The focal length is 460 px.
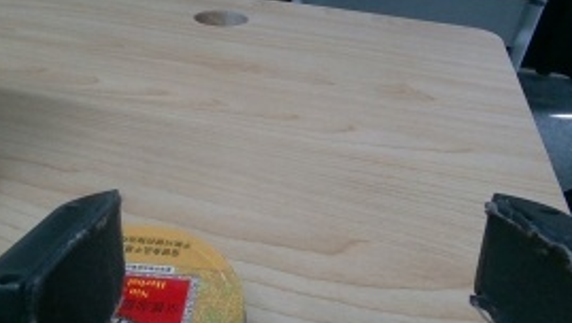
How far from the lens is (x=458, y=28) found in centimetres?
46.2

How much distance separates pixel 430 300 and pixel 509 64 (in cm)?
28.3

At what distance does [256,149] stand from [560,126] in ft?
5.096

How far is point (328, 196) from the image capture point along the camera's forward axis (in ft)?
0.712

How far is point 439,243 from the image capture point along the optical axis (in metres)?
0.197

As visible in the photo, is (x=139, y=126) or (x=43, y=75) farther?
(x=43, y=75)

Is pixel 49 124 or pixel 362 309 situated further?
pixel 49 124

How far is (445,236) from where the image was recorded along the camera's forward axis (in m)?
0.201

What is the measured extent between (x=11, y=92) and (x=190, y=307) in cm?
22.2

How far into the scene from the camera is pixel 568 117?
1.579 m

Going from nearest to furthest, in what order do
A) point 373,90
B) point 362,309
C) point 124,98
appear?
1. point 362,309
2. point 124,98
3. point 373,90

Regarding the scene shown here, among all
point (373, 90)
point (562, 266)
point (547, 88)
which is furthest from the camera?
point (547, 88)

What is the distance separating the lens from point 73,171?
0.214 meters

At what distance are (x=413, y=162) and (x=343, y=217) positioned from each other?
6.6 cm

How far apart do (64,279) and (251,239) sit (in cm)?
12.3

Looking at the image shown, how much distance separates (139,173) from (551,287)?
0.181 metres

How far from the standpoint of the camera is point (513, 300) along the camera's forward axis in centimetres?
8.6

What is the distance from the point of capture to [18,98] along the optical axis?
269mm

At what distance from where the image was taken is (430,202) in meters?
0.221

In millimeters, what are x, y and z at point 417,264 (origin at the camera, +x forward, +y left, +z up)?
(185, -52, -41)

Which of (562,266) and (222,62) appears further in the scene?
(222,62)

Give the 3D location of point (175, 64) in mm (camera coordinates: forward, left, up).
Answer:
(330, 79, 68)

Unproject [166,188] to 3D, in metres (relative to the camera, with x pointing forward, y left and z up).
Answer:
(0.210, 0.055, -0.012)
